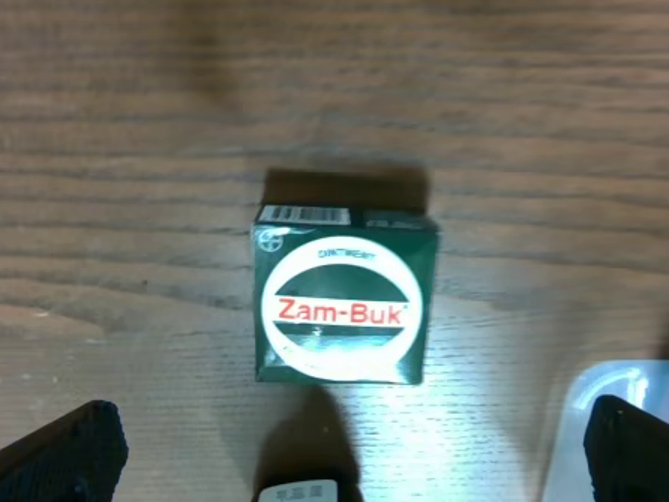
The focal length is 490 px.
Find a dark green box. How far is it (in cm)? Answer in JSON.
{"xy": [344, 258], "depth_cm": 16.3}
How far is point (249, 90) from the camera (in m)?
0.169
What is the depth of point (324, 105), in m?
0.171
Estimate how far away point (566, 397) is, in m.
0.215
